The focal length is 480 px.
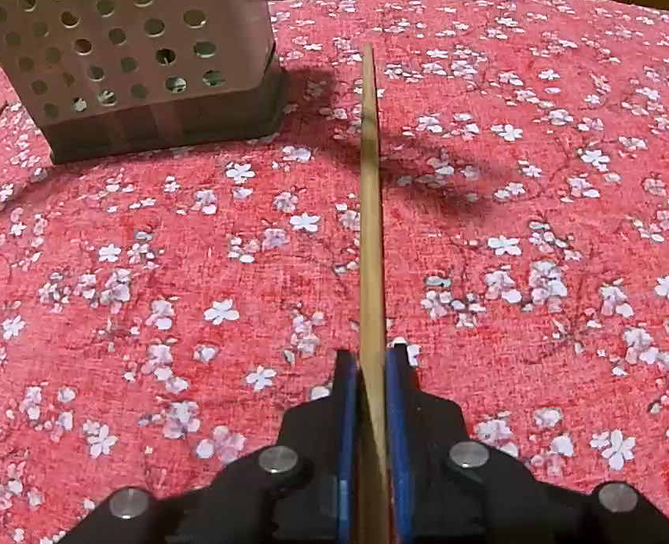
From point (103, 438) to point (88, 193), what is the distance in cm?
11.9

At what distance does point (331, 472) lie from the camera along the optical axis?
7.4 cm

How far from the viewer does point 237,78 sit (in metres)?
0.18

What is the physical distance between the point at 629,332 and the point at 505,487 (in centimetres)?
8.6

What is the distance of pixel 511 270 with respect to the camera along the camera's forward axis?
0.14m

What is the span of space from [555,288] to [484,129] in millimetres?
83

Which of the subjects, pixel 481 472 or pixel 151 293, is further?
pixel 151 293

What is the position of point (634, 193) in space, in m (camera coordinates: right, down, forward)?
(0.113, -0.029, 0.156)

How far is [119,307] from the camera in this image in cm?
15.6

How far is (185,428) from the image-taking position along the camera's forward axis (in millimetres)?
127

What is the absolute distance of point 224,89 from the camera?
188mm

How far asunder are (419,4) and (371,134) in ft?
0.48

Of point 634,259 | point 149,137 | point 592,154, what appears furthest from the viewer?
point 149,137

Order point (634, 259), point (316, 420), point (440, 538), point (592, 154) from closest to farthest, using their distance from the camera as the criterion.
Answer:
point (440, 538)
point (316, 420)
point (634, 259)
point (592, 154)

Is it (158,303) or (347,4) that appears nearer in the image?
(158,303)

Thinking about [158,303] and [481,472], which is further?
[158,303]

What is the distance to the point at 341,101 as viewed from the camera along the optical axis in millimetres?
211

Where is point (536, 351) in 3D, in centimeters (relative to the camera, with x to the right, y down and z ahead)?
(5.6, 2.3, 12.6)

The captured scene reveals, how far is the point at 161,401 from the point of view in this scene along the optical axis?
0.436 ft

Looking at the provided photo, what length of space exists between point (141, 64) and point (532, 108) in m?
0.17

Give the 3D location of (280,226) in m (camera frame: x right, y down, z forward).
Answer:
(-0.019, -0.016, 0.168)

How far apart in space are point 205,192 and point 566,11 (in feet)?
0.83

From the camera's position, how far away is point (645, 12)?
254 millimetres
